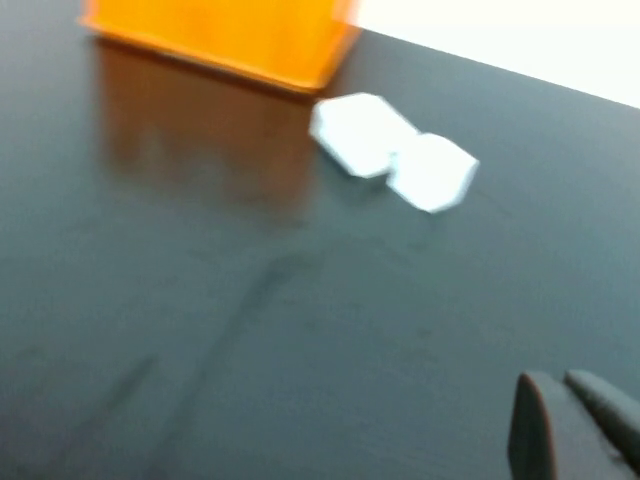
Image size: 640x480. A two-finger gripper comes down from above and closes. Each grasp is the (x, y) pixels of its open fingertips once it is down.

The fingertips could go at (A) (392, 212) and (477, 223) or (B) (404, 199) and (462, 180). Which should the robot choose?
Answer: B

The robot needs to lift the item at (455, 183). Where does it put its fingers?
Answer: [[388, 160], [464, 207]]

